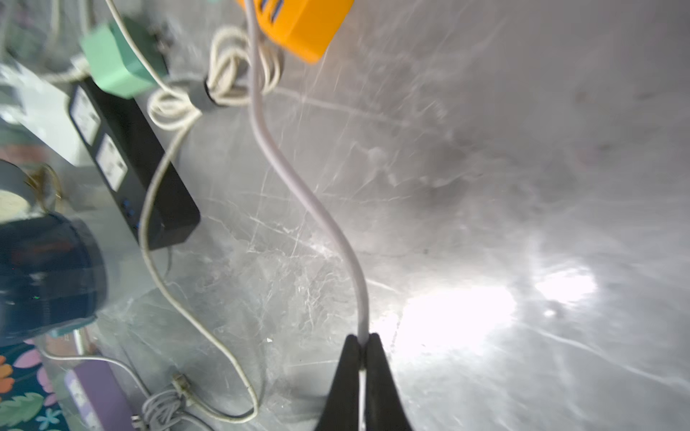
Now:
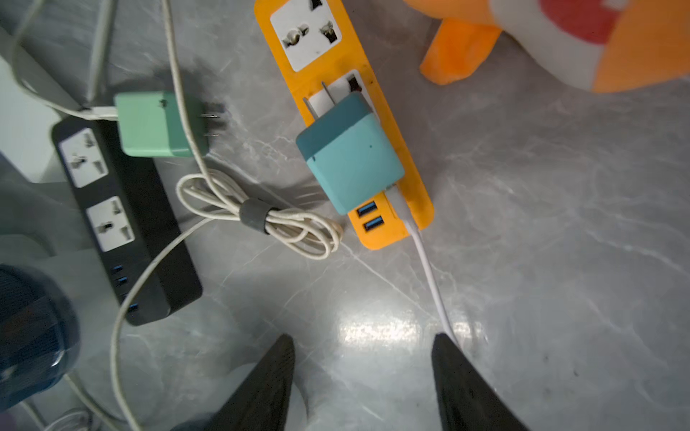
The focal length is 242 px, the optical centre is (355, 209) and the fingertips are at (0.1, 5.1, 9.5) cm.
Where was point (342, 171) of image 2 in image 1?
out of view
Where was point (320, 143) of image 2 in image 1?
out of view
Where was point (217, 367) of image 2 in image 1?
[230, 289]
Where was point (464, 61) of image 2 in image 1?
out of view
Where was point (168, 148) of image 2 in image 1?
[124, 68]
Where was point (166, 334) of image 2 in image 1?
[188, 272]
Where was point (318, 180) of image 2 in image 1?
out of view
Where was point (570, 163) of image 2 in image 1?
out of view
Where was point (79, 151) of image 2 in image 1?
[83, 113]
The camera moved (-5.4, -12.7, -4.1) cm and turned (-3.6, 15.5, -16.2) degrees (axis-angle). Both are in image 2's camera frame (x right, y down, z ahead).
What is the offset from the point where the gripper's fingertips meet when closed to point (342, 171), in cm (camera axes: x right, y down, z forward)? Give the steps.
Same point in image 1: out of view, so can't triangulate
Estimated depth ≈ 12.1 cm
Right of the camera = (x - centre x) × depth / focal length = (342 - 355) × 12.1 / 242 = -0.6 cm
Down from the camera = (y - centre y) × depth / focal length = (171 - 209) × 12.1 / 242 = -1.9 cm
From the fingertips = (right, down, depth) - fingertips = (-0.6, -1.9, 12.1) - (0.1, 5.1, 9.5) = (-0.7, -7.0, 2.6) cm
Is that point where the fingertips would close? no
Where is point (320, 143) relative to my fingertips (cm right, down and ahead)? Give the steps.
Same point in image 1: out of view, so can't triangulate
Estimated depth ≈ 12.0 cm
Right of the camera ≈ -1.8 cm
Down from the camera ≈ -3.1 cm
From the fingertips = (right, down, depth) - fingertips = (-1.8, -3.1, 12.0) - (0.1, 5.1, 9.5) = (-1.9, -8.2, 2.5) cm
Is that point where the fingertips would close? no
